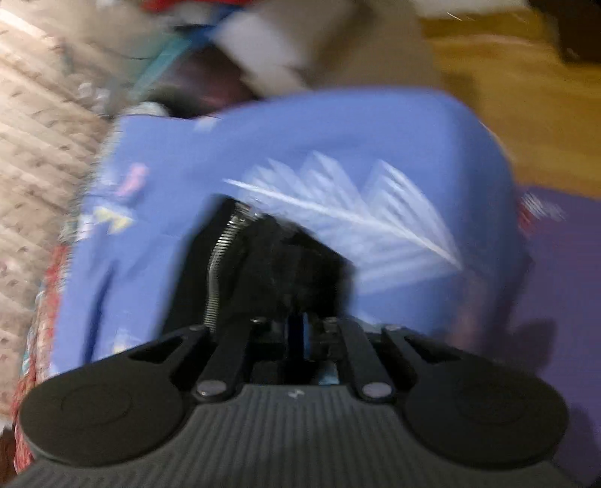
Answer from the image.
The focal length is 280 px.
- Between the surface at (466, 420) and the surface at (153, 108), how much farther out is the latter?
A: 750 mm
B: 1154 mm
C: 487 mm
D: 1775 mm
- C: 487 mm
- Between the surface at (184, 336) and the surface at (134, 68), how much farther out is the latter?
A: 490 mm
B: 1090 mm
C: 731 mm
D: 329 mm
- D: 329 mm
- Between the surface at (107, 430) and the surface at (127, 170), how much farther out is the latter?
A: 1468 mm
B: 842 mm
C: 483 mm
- C: 483 mm
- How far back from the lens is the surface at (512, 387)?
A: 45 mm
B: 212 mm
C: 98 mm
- A: 45 mm
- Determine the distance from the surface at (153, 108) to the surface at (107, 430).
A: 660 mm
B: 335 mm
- A: 660 mm
